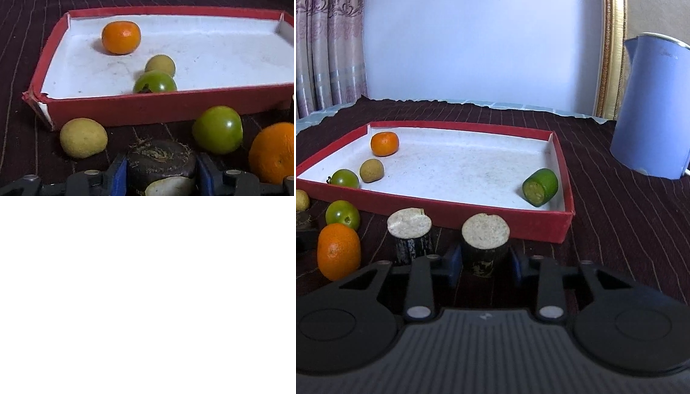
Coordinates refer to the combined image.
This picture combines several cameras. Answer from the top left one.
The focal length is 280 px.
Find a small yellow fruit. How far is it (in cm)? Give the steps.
Position in the image: (83, 137)
Opposite edges: (75, 118), (90, 156)
Apparent size = √((90 − 75)² + (156 − 118)²) = 41 px
Real size ≈ 2.6 cm
Distance = focal length × real size / apparent size = 280 × 2.6 / 41 = 17.8 cm
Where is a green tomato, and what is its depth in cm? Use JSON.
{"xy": [154, 82], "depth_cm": 20.6}
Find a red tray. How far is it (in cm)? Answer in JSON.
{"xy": [202, 105], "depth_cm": 20.3}
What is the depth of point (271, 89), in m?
0.209
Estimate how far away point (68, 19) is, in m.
0.323
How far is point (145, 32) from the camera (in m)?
0.358
